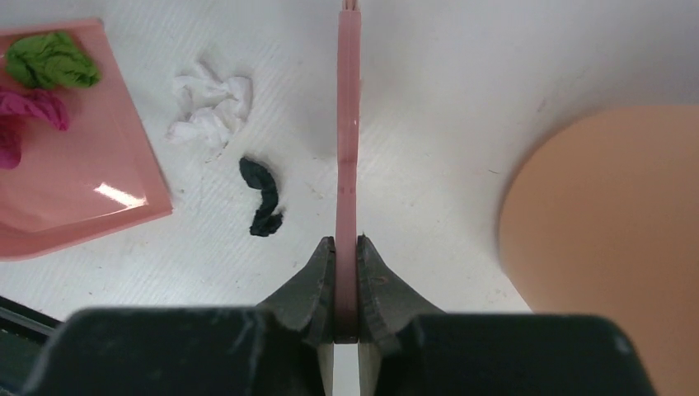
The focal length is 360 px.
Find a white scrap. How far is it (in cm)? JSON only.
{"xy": [209, 106], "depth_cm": 27.1}
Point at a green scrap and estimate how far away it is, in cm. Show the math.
Position in the image: (51, 59)
Edge pixels: (51, 32), (54, 89)
Apparent size = √((54 − 51)² + (89 − 32)²) = 57 px
Actual size ≈ 3.7 cm
Depth = focal length × actual size ÷ apparent size = 360 × 3.7 ÷ 57 = 23.4 cm
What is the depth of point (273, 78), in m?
0.269
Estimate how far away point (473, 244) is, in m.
0.343
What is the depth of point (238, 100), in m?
0.272
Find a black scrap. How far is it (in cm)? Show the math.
Position in the image: (267, 197)
Edge pixels: (256, 161), (268, 236)
Apparent size = √((268 − 256)² + (236 − 161)²) = 76 px
Actual size ≈ 6.5 cm
Depth = focal length × actual size ÷ apparent size = 360 × 6.5 ÷ 76 = 30.8 cm
